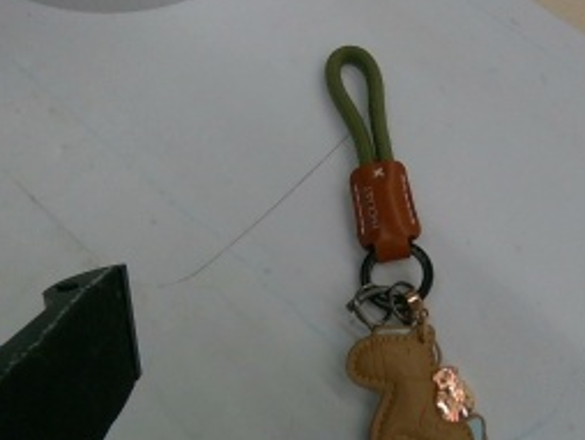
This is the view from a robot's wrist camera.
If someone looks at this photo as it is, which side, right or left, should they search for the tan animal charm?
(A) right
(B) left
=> A
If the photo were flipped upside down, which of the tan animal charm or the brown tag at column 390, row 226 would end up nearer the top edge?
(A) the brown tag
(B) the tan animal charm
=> B
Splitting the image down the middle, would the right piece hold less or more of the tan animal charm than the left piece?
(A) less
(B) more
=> B
